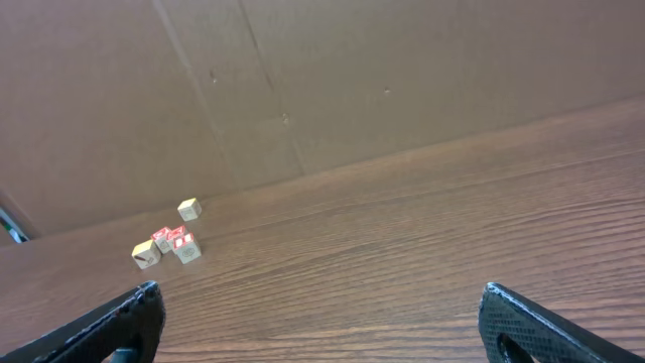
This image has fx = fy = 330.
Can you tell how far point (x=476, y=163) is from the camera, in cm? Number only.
49
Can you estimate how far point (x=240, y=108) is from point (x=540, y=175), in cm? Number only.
49
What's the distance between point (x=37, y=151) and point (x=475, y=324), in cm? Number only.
93
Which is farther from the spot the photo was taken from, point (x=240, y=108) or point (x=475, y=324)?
point (x=240, y=108)
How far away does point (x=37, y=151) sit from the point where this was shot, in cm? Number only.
74
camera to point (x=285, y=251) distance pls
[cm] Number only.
45
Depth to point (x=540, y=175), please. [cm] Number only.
42
